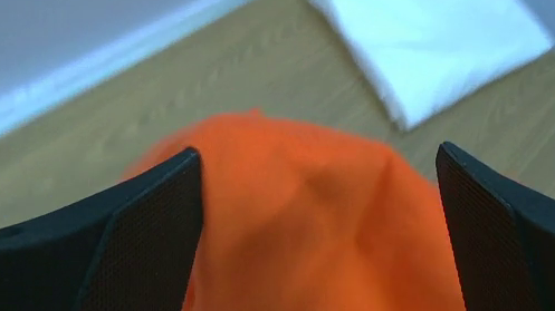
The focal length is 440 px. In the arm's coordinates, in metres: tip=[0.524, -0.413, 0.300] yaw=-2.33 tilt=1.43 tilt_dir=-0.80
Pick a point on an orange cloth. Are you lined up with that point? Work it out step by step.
Orange cloth: at (359, 293)
Where the gripper would land, going straight down: (265, 278)
Offset right in the image ≈ 0.071 m
Offset up in the image ≈ -0.015 m
Image right, in the arm's axes = (cos(yaw), sin(yaw)) = (cos(-2.33), sin(-2.33)) = (-0.688, -0.725)
Image up, in the arm's axes = (-sin(yaw), cos(yaw)) = (0.725, -0.688)
Move = offset right * image right + offset up * image up = 0.071 * (-0.688, -0.725) + (-0.015) * (0.725, -0.688) = (-0.060, -0.041) m
Goal = tip + move = (0.524, -0.413) + (-0.060, -0.041) = (0.464, -0.454) m
Distance to move = sqrt((-0.060)^2 + (-0.041)^2) = 0.073 m
Lined up (within 0.02 m)? 0.073 >= 0.02, so no
